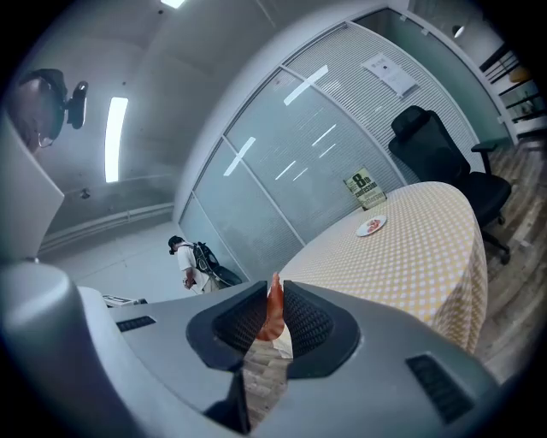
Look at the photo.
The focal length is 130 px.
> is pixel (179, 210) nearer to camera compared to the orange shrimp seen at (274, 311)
nope
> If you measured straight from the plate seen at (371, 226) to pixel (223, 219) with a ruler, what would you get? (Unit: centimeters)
171.4 centimeters
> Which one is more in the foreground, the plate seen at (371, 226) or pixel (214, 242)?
the plate seen at (371, 226)
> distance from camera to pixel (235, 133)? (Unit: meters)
1.364 meters
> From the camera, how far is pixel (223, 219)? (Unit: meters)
1.767 meters
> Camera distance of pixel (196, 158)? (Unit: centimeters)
175.8 centimeters
